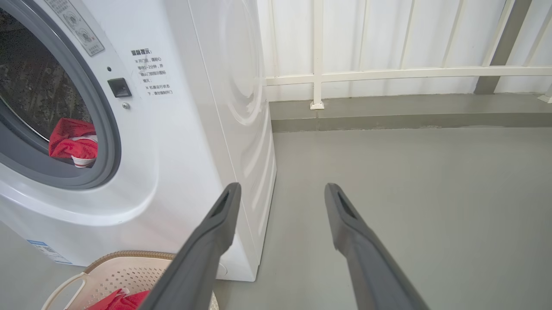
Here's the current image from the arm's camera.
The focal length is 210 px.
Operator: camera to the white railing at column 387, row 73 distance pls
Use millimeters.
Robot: 954
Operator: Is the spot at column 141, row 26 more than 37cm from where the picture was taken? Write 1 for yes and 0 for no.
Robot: 0
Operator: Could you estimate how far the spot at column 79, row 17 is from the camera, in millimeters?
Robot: 212
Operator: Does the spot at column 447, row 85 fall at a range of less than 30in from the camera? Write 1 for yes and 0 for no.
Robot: 0
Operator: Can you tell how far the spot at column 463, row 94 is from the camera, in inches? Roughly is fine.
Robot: 40
